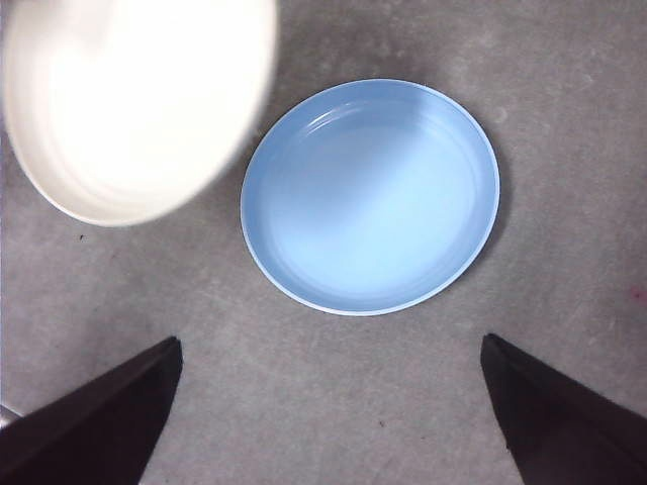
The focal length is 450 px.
If the robot shifts sideways to the camera's right, does it go toward or away from the white plate at <131, 101>?
away from
Rotate the picture 90 degrees anticlockwise: which edge, bottom or top, is the white plate at <131, 101> now closer to?
bottom
